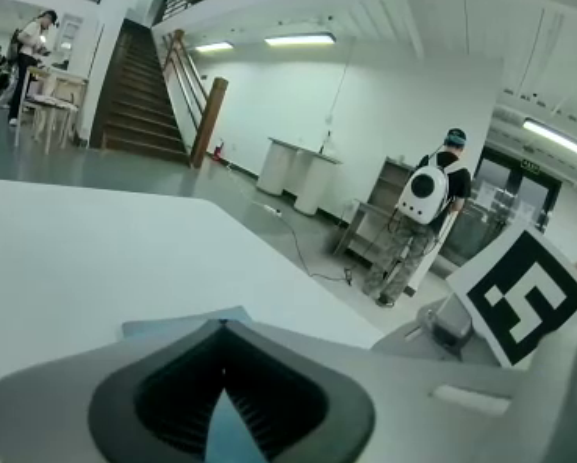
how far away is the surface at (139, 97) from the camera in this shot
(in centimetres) roughly 253.7 cm
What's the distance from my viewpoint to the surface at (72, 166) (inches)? roughly 47.4 in
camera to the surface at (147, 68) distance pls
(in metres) roughly 2.892 m
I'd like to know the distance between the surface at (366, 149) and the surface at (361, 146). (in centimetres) roughly 6.9 cm
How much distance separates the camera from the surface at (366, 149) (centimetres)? roughly 275.9 cm
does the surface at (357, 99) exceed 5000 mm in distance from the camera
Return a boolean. false
